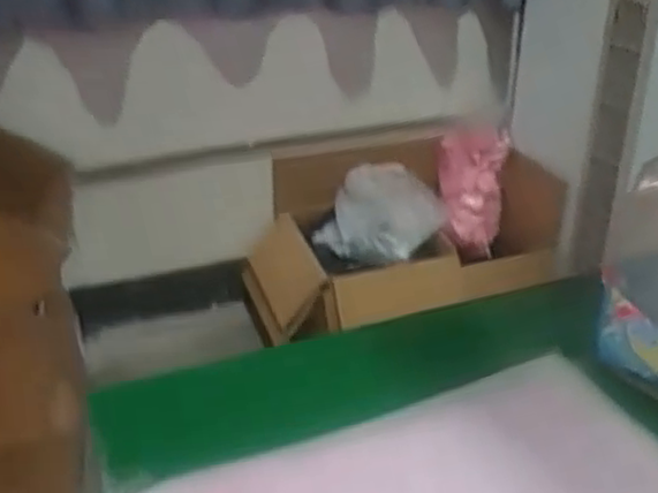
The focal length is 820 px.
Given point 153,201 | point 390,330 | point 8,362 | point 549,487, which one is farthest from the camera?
point 153,201

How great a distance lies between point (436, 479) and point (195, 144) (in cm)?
146.5

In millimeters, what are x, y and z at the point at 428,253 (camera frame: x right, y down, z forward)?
(227, 17, 1873)

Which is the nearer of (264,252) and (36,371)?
(36,371)

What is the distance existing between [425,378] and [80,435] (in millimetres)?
938

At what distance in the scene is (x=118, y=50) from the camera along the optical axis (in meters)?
1.602

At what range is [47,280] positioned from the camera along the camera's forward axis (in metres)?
1.327

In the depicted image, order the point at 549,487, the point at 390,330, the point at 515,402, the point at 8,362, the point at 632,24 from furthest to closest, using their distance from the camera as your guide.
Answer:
the point at 632,24 > the point at 8,362 > the point at 390,330 > the point at 515,402 > the point at 549,487

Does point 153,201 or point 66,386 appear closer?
point 66,386

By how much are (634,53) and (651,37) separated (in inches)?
1.80

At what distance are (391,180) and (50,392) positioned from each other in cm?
91.6

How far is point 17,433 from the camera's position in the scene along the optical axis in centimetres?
140.1

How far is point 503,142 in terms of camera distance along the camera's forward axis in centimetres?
200.3

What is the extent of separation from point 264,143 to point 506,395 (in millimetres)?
1491

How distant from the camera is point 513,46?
1918 mm

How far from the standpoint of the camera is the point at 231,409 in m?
0.643

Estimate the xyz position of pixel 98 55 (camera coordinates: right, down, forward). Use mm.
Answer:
(-445, -369, 1608)

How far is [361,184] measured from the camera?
1.852 m

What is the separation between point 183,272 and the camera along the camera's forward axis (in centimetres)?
201.1

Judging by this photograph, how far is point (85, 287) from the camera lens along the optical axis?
1977 mm

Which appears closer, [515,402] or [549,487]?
[549,487]

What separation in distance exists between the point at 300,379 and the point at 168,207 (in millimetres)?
1303

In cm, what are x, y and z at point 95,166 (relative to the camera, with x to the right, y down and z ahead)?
(-50.1, -17.3, 179.4)
